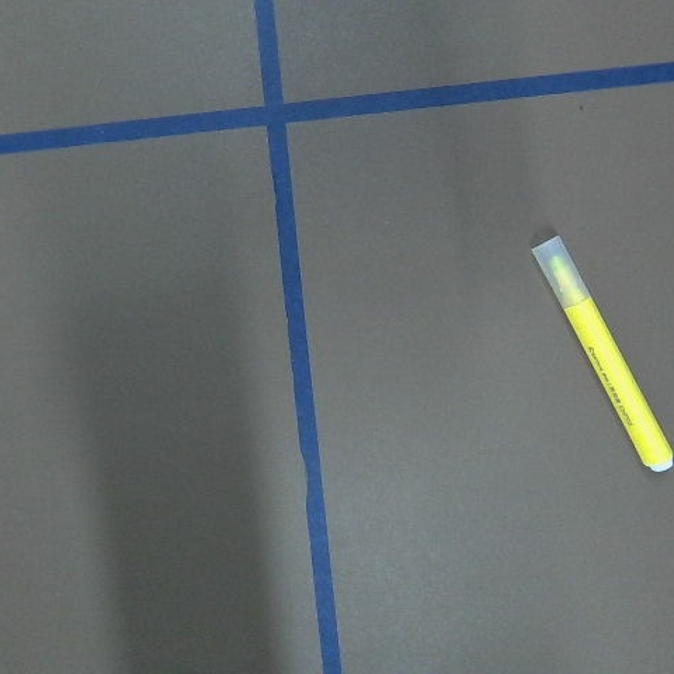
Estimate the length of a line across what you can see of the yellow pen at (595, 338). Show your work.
Actual span: about 13.5 cm
Edge pixels: (545, 242), (664, 469)
Span in pixels = sqrt((664 - 545)^2 + (469 - 242)^2) = 256 px
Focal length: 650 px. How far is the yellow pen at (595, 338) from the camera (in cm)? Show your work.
Distance = focal length * actual span / span in pixels = 650 * 13.5 / 256 = 34.3 cm
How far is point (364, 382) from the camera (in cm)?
35.3
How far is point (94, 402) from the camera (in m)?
0.359
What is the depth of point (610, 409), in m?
0.350
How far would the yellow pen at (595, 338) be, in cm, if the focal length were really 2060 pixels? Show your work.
Distance = focal length * actual span / span in pixels = 2060 * 13.5 / 256 = 108.6 cm
